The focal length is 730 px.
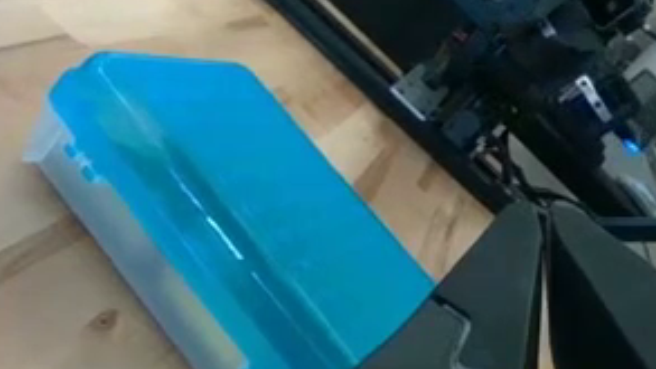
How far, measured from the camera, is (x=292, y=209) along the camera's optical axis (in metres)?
0.312

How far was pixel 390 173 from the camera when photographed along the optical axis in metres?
0.534

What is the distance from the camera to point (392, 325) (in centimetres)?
29.5

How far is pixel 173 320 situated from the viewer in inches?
11.69

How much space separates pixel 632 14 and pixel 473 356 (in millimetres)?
522

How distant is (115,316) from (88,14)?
0.200 meters

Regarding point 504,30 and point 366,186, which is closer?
point 366,186

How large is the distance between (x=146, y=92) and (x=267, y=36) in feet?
0.862

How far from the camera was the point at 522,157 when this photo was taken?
2.439 ft

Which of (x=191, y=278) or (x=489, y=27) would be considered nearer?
(x=191, y=278)

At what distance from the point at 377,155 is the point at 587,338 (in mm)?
463

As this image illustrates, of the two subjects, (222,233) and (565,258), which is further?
(222,233)

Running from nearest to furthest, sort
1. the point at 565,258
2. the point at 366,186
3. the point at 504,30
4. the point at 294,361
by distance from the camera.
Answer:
the point at 565,258
the point at 294,361
the point at 366,186
the point at 504,30

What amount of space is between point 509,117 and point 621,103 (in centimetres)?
9.9

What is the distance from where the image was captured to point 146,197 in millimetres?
289

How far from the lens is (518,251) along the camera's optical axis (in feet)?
0.279

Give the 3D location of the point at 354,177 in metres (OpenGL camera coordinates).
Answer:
(0.019, 0.005, -0.492)

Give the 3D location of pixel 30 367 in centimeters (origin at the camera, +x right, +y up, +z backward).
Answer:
(-9.1, -5.6, -25.7)

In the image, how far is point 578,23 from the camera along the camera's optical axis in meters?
0.542

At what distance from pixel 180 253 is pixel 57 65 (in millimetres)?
138

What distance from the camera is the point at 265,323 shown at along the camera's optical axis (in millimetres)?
281

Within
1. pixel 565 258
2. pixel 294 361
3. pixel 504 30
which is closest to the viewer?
pixel 565 258

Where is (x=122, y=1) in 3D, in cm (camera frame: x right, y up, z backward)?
(-12.0, 11.1, -45.6)
